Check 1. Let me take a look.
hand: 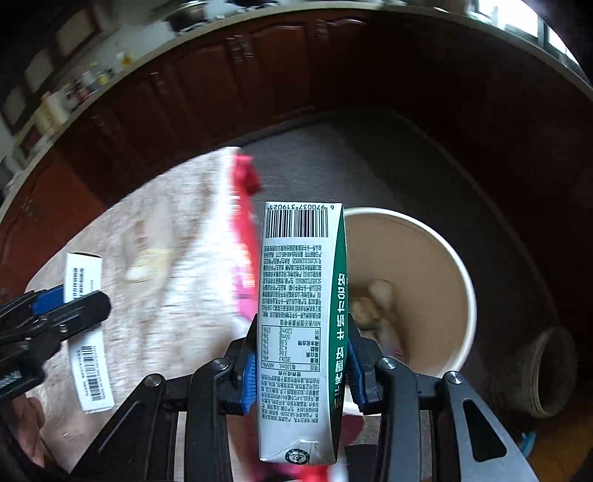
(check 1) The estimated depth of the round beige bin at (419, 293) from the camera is 36.2 cm.
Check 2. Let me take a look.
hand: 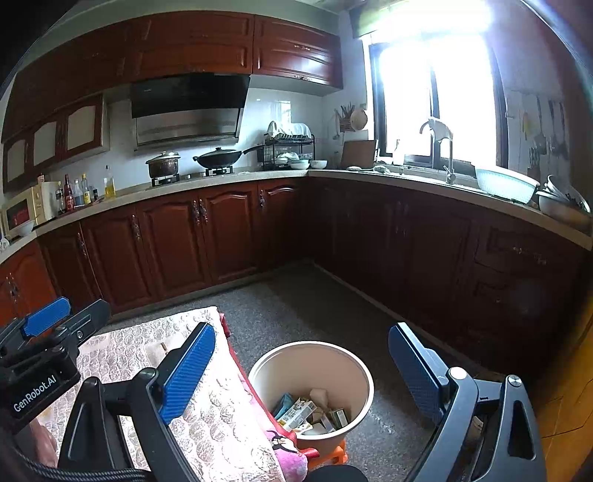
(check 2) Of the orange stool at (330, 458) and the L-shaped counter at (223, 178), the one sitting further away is the L-shaped counter.
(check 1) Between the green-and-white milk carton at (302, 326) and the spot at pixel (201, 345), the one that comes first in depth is the green-and-white milk carton at (302, 326).
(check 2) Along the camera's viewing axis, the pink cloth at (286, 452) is 20.0 cm out.
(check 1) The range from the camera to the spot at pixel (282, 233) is 9.1 cm.
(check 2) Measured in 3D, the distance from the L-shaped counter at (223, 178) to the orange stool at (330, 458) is 149.1 cm.
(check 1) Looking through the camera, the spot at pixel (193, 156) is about 117.6 cm away.
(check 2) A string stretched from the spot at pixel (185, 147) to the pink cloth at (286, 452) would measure 199.1 cm.
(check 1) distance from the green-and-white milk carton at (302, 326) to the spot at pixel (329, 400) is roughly 3.2 cm
